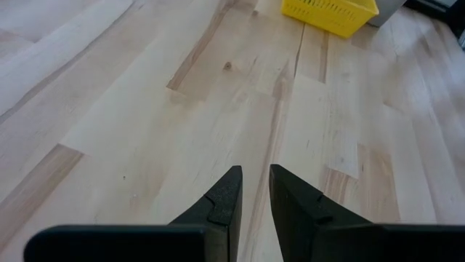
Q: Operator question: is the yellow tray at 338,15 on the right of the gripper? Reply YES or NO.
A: YES
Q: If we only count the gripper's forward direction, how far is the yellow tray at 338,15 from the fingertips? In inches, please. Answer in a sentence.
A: To be level with the yellow tray at 338,15, the gripper must still advance 12.5 inches.
